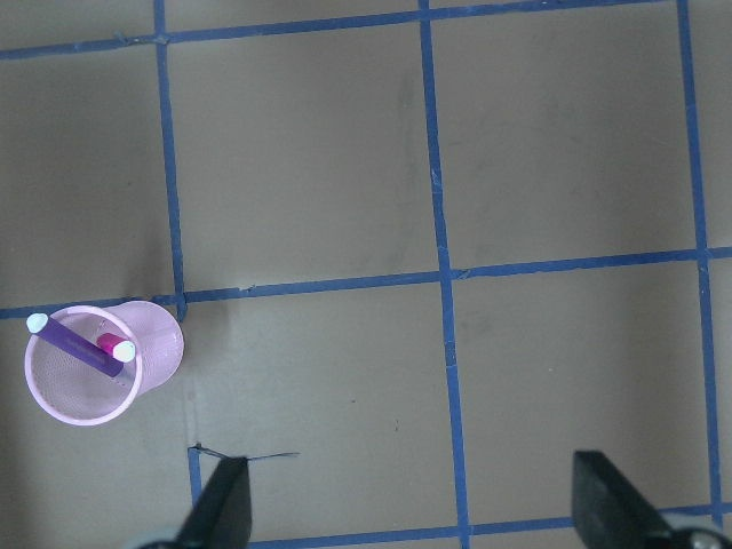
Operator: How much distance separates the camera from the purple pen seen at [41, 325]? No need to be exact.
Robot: approximately 38 cm
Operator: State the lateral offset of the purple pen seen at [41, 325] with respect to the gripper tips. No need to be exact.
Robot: 25 cm left
